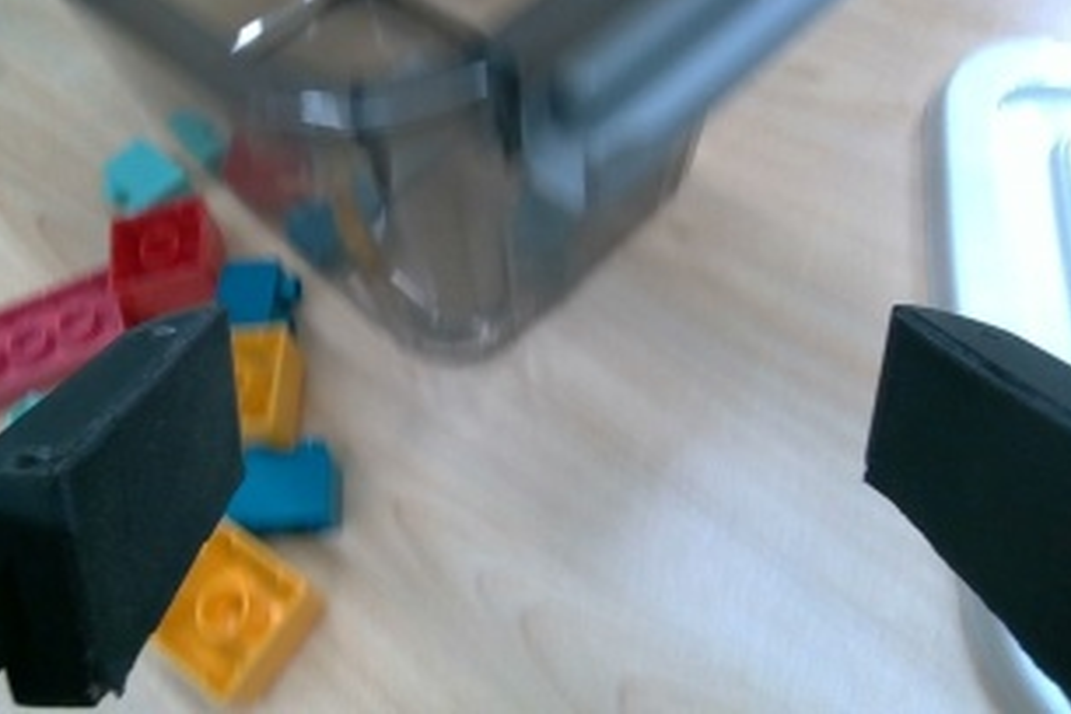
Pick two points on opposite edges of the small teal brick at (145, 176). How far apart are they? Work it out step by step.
Actual span: about 2.6 cm
Opposite edges: (116, 207), (165, 157)
Span in pixels = sqrt((165 - 116)^2 + (207 - 157)^2) = 70 px
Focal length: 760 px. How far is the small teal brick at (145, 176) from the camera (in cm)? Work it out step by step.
Distance from the camera = focal length * actual span / span in pixels = 760 * 2.6 / 70 = 28.2 cm
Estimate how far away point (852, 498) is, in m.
0.205
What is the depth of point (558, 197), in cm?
13.9
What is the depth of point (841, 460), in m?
0.210
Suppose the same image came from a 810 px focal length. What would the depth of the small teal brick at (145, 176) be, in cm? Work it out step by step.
Distance from the camera = focal length * actual span / span in pixels = 810 * 2.6 / 70 = 30.1 cm
